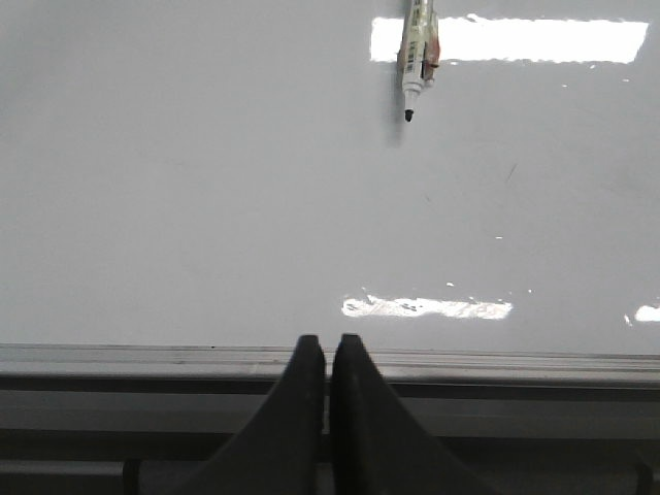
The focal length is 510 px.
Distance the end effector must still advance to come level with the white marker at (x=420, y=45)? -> About 28.3cm.
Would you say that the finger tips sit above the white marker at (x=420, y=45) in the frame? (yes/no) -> No.
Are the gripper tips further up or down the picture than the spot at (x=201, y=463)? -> Up.
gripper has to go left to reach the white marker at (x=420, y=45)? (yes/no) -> No.
